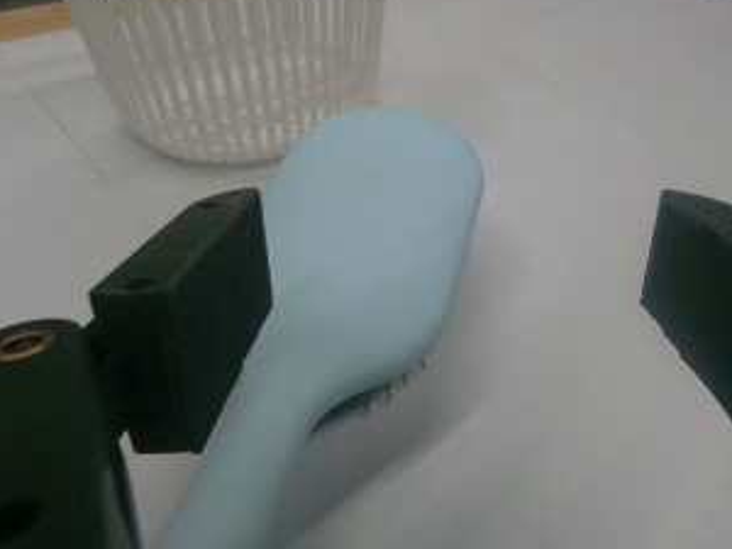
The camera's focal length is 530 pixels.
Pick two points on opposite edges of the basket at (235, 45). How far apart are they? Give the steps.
Physical size ≈ 12.0 cm
Edge pixels: (96, 63), (376, 63)
Size in pixels = 376 − 96 = 280 px
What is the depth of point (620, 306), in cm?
20.4
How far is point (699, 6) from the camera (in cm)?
46.2
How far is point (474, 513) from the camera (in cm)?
14.4
